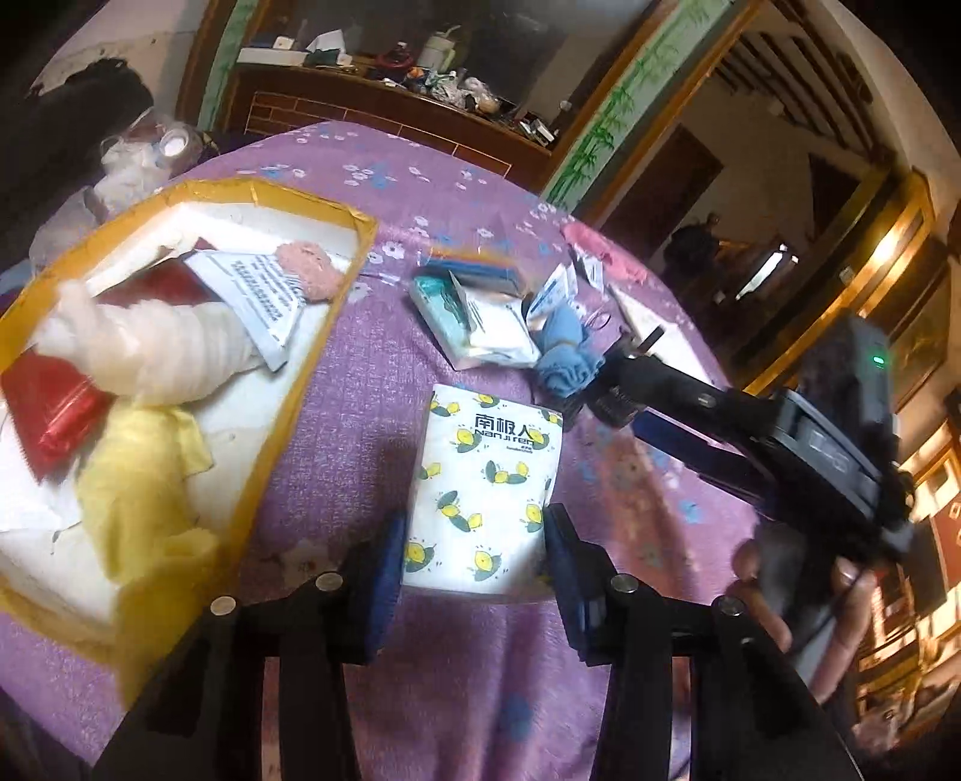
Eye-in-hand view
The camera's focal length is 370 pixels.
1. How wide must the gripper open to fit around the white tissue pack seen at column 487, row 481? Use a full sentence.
A grasp on the white tissue pack seen at column 487, row 481 requires a jaw opening of about 4.4 centimeters.
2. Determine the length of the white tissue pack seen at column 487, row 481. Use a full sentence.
The span of the white tissue pack seen at column 487, row 481 along its longest direction is 6.5 centimeters.
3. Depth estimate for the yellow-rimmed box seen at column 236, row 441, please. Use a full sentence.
Along the camera's viewing axis, the yellow-rimmed box seen at column 236, row 441 is 14.5 centimeters out.
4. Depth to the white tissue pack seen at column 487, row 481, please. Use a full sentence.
From where the picture was taken, the white tissue pack seen at column 487, row 481 is about 11.4 centimeters away.
